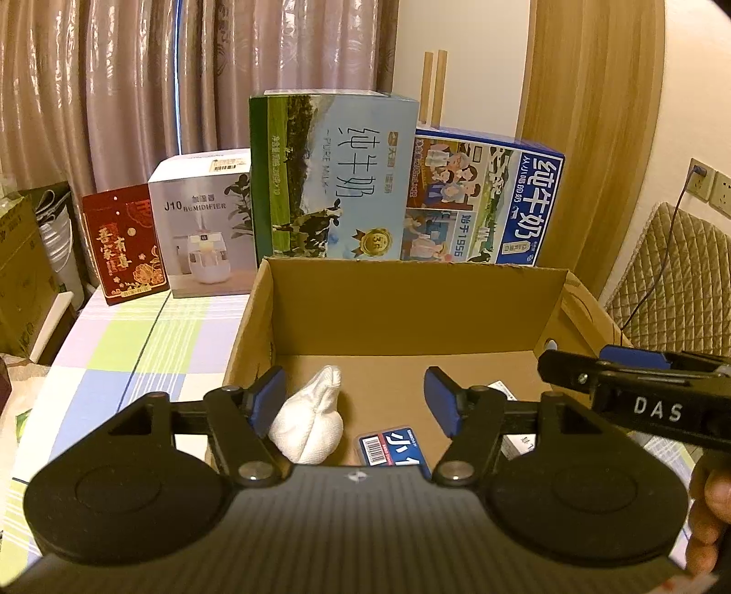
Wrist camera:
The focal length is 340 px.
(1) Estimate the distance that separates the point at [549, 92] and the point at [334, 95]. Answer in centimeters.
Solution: 44.7 cm.
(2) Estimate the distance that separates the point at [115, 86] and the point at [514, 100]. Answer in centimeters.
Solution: 135.4 cm.
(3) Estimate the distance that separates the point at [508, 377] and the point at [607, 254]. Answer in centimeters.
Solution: 71.3 cm.
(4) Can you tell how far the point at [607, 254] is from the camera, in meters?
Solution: 0.790 m.
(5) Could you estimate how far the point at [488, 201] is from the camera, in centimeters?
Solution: 50.2 cm.
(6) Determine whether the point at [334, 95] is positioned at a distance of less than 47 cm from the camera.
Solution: Yes.
